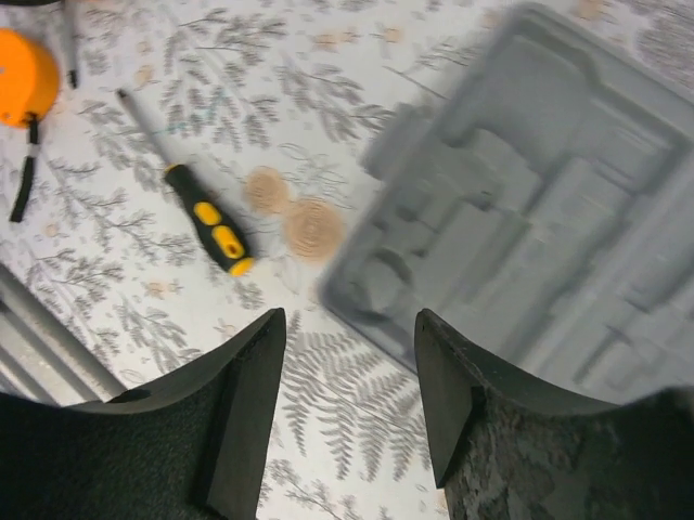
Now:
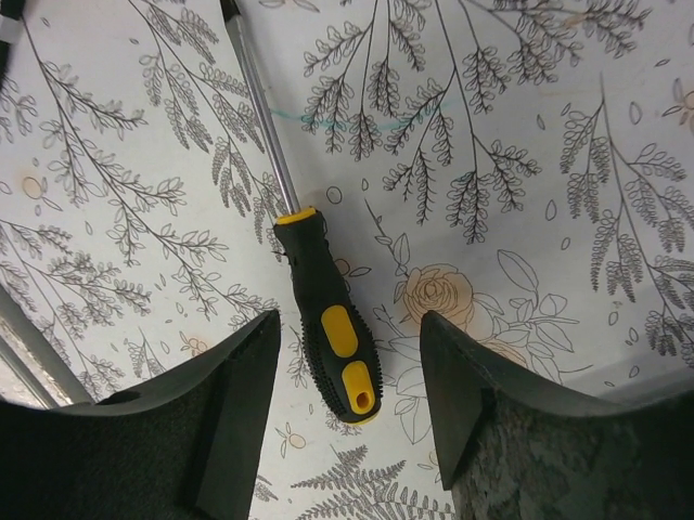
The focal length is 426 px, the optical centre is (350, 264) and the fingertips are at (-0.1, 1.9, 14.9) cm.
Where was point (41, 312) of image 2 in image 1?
[64, 311]
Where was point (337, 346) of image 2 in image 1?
[206, 220]
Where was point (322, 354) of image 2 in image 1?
[201, 229]
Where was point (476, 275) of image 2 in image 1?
[275, 164]
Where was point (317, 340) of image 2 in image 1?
[195, 223]
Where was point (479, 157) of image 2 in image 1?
[248, 107]
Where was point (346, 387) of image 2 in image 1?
[217, 241]
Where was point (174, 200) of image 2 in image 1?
[121, 201]
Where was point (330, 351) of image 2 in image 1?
[204, 225]
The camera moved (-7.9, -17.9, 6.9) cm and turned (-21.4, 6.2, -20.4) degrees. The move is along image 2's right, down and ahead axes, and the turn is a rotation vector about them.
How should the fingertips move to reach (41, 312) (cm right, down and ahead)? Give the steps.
In image 1: (64, 311)
Lens distortion: small
Without the rotation = (64, 311) rotated by (21.4, -6.2, 20.4) degrees = (-3, 16)
Shift in y = 16 - 312 = -296 px
Pixels from centre = 16 - 264 = -248 px
Depth = (focal length × move down - pixels from centre × move ahead) / shift = (426 × (-17.9) - (-248) × 6.9) / (-296) = (-7625.4 - (-1711.2)) / (-296) = -5914.2 / (-296) = 20.0 cm
Right of the camera ≈ -14.7 cm
Down from the camera ≈ 2.3 cm
From the fingertips = (right, down, depth) - fingertips = (-14.7, 2.3, 20.0) - (-0.1, 1.9, 14.9) = (-14.6, 0.4, 5.1) cm
Between the fingers? no
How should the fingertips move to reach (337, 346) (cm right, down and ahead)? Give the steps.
In image 1: (206, 220)
Lens distortion: small
Without the rotation = (206, 220) rotated by (21.4, -6.2, 20.4) degrees = (188, -29)
Shift in y = -29 - 346 = -375 px
Pixels from centre = -29 - 264 = -293 px
Depth = (focal length × move down - pixels from centre × move ahead) / shift = (426 × (-17.9) - (-293) × 6.9) / (-375) = (-7625.4 - (-2021.7)) / (-375) = -5603.7 / (-375) = 14.9 cm
Right of the camera = (x - centre x) × depth / focal length = (337 - 350) × 14.9 / 426 = -0.5 cm
Down from the camera = (y - centre y) × depth / focal length = (346 - 264) × 14.9 / 426 = 2.9 cm
From the fingertips = (right, down, depth) - fingertips = (-0.5, 2.9, 14.9) - (-0.1, 1.9, 14.9) = (-0.4, 1.0, 0.0) cm
Between the fingers? yes
